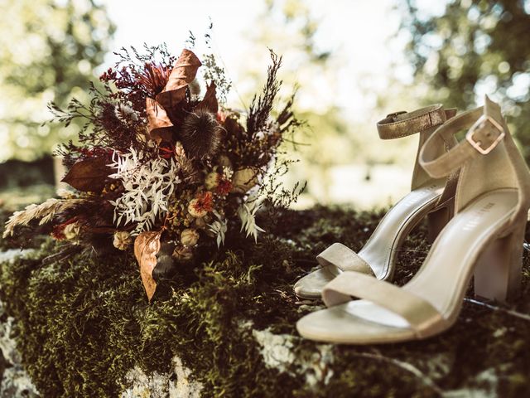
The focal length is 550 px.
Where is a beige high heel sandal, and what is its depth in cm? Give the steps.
Location: (398, 215)
Edges: (319, 297), (455, 109)
Size in pixels = √((455 − 319)² + (297 − 109)²) = 232 px
Actual size ≈ 24.3 cm
Distance from the camera = focal length × actual size / size in pixels = 550 × 24.3 / 232 = 57.6 cm
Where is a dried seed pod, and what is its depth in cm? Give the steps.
Location: (200, 134)
Edges: (199, 158), (201, 109)
Size in pixels = √((201 − 199)² + (158 − 109)²) = 49 px
Actual size ≈ 4.7 cm
Distance from the camera = focal length × actual size / size in pixels = 550 × 4.7 / 49 = 52.8 cm
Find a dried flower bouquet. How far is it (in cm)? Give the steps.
Location: (166, 162)
Edges: (4, 235), (290, 103)
Size in pixels = √((290 − 4)² + (235 − 103)²) = 315 px
Actual size ≈ 31.5 cm
Distance from the camera = focal length × actual size / size in pixels = 550 × 31.5 / 315 = 55.0 cm
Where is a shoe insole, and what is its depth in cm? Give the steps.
Location: (448, 259)
Edges: (380, 323), (516, 191)
Size in pixels = √((516 − 380)² + (323 − 191)²) = 190 px
Actual size ≈ 16.0 cm
Distance from the camera = focal length × actual size / size in pixels = 550 × 16.0 / 190 = 46.3 cm
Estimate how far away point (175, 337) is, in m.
0.512
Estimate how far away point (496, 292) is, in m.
0.471
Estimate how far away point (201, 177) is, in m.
0.550
